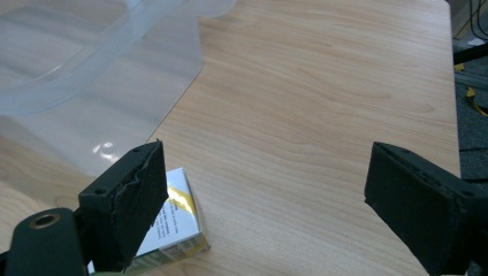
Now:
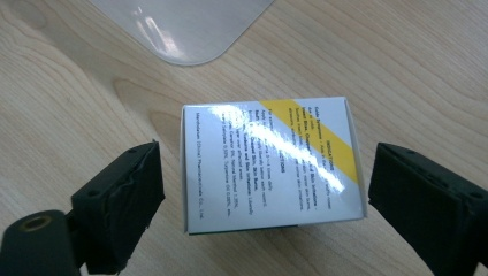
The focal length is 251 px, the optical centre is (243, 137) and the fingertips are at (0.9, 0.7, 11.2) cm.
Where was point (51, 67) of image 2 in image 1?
[9, 202]
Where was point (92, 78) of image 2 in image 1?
[39, 202]
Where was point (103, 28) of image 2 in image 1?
[48, 167]
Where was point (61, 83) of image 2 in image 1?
[16, 211]
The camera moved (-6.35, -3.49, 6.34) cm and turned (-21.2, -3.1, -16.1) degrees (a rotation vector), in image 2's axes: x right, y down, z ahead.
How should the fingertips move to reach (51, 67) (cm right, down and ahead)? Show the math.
Match in image 1: (9, 202)
Lens distortion: small, but the shift is too small to rely on once the turn is undone
Depth by eye ≈ 13.6 cm
Right of the camera = (x - centre x) × depth / focal length = (51 - 243) × 13.6 / 251 = -10.4 cm
Down from the camera = (y - centre y) × depth / focal length = (67 - 137) × 13.6 / 251 = -3.8 cm
From the fingertips = (right, down, depth) - fingertips = (-10.4, -3.8, 13.6) - (0.9, 0.7, 11.2) = (-11.3, -4.5, 2.4) cm
Between the fingers? no
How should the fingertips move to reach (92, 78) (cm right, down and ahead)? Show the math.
Match in image 1: (39, 202)
Lens distortion: small
Corrected for the turn = (39, 202) rotated by (21.2, 3.1, 16.1) degrees = (61, 52)
Shift in x = 61 - 92 = -31 px
Pixels from centre = 61 - 243 = -182 px
Depth = (focal length × move right - pixels from centre × move ahead) / shift = (251 × (-6.35) - (-182) × 6.34) / (-31) = (-1593.85 - (-1153.88)) / (-31) = -439.97 / (-31) = 14.2 cm
Right of the camera = (x - centre x) × depth / focal length = (92 - 243) × 14.2 / 251 = -8.5 cm
Down from the camera = (y - centre y) × depth / focal length = (78 - 137) × 14.2 / 251 = -3.3 cm
From the fingertips = (right, down, depth) - fingertips = (-8.5, -3.3, 14.2) - (0.9, 0.7, 11.2) = (-9.4, -4.0, 3.0) cm
Between the fingers? no
